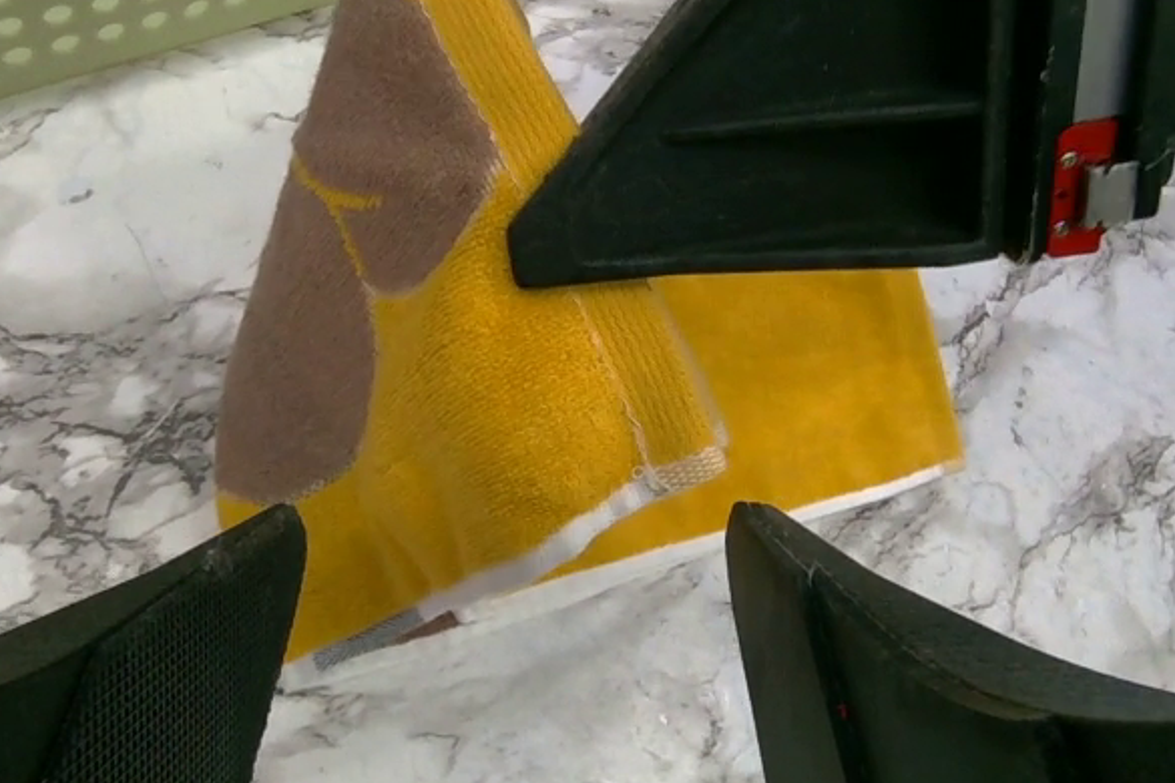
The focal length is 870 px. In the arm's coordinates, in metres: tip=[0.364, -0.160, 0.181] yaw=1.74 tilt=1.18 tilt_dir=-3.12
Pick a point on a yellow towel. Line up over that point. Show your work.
Yellow towel: pixel (481, 424)
Where the gripper would land: (478, 539)
Offset right in the picture ~ -0.003 m
Offset up in the picture ~ 0.020 m
Picture right, in the arm's axes = (cos(yaw), sin(yaw)) = (cos(1.74), sin(1.74)) = (-0.168, 0.986)
Picture up, in the arm's axes = (-sin(yaw), cos(yaw)) = (-0.986, -0.168)
Move = offset right * picture right + offset up * picture up = -0.003 * (-0.168, 0.986) + 0.020 * (-0.986, -0.168) = (-0.019, -0.006) m
Target = tip + move = (0.364, -0.160) + (-0.019, -0.006) = (0.345, -0.166) m
Length of the move = sqrt((-0.019)**2 + (-0.006)**2) = 0.01992 m
Lined up before the move (within 0.02 m)? 0.01992 < 0.02, so yes
